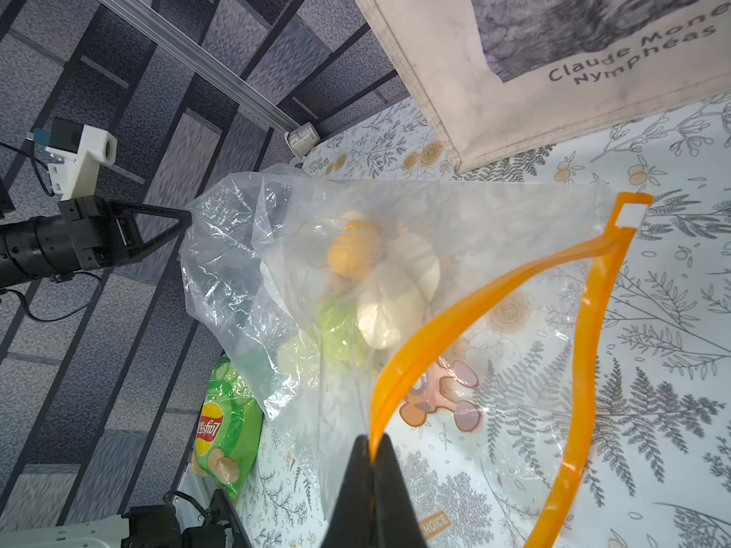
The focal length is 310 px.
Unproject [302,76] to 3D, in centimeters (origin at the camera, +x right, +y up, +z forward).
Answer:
(-13.2, 38.7, 64.9)

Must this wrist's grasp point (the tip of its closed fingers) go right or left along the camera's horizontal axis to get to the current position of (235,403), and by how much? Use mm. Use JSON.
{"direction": "left", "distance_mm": 217}

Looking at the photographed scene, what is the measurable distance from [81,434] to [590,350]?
2.757 feet

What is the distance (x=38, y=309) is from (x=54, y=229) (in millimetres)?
373

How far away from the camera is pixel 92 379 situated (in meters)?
0.600

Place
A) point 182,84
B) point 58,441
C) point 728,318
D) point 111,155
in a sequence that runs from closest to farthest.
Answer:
1. point 728,318
2. point 111,155
3. point 58,441
4. point 182,84

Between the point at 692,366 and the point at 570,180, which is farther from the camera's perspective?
the point at 570,180

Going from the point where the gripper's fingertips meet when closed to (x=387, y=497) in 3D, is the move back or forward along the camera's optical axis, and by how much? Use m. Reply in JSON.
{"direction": "back", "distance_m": 0.027}

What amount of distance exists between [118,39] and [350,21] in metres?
0.467

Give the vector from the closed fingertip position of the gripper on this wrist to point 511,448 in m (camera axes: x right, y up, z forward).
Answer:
(0.114, -0.078, 0.147)

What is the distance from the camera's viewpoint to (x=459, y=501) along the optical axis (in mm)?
256

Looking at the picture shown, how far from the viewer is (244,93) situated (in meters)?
0.728

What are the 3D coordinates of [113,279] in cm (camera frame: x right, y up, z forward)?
(-50.1, -1.0, 61.1)

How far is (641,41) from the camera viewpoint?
22.1cm

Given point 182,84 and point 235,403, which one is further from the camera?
point 182,84

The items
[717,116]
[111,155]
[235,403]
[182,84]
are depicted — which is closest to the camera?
[717,116]

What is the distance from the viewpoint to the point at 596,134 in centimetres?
27.7

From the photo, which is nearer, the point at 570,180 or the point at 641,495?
the point at 641,495

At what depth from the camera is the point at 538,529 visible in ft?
0.689

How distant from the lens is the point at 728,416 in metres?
0.170

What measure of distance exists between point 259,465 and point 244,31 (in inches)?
28.54

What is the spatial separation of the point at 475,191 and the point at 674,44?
0.169 metres

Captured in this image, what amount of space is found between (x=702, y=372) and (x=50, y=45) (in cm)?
94.6

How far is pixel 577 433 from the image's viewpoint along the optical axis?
0.215 metres

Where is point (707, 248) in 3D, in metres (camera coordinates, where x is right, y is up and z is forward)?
(0.224, 0.016, 0.199)

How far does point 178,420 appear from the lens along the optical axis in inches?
27.46

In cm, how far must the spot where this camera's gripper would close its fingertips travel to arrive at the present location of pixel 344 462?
19.5
